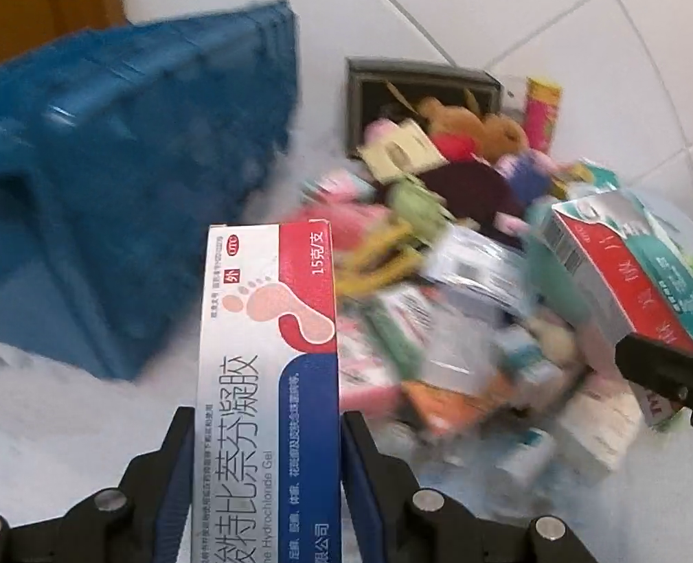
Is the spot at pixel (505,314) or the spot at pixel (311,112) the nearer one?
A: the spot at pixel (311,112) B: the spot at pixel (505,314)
B
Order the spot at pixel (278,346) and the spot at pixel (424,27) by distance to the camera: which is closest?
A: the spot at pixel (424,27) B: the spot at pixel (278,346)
B
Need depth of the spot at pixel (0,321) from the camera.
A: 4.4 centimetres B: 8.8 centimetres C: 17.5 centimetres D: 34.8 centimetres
D
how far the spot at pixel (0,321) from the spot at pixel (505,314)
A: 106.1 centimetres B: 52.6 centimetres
B
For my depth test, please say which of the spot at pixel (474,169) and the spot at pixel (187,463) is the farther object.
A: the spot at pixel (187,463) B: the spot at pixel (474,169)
B
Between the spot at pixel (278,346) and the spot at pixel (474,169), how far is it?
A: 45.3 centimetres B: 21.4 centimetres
A
